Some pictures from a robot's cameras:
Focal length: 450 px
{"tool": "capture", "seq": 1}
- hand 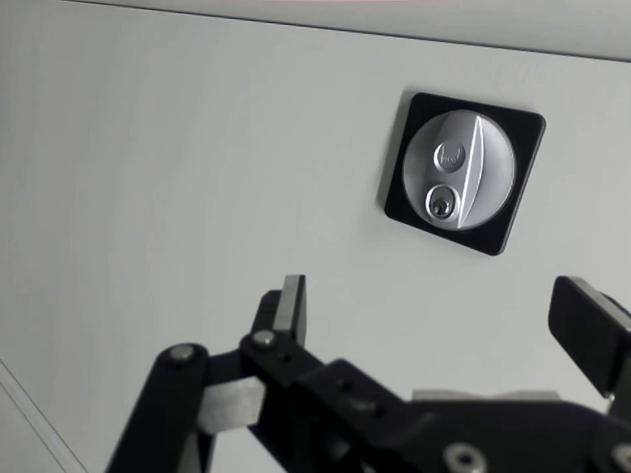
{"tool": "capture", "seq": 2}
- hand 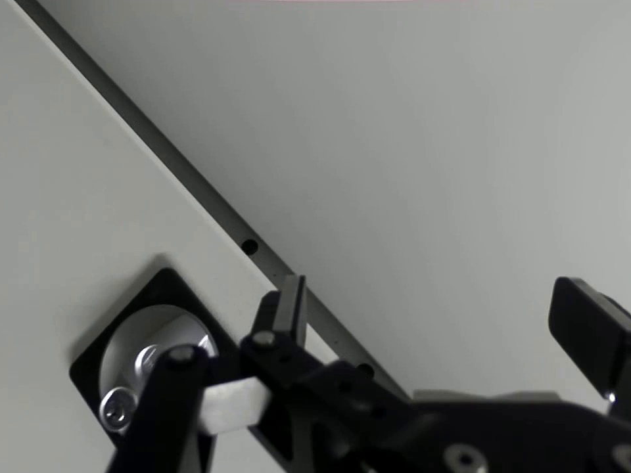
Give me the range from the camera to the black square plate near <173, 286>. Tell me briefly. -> 251 mm.
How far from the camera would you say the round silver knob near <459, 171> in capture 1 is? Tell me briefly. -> I'd say 281 mm.
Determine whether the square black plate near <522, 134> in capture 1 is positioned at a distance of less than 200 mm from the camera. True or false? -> False
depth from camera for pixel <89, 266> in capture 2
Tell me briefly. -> The camera is 271 mm from pixel <89, 266> in capture 2.
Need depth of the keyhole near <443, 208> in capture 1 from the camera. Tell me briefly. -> That's 290 mm.
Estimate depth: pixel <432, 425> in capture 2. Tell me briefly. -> The depth is 80 mm.
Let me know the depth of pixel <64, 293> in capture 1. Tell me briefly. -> 668 mm, roughly.
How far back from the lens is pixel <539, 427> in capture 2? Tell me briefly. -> Approximately 79 mm.
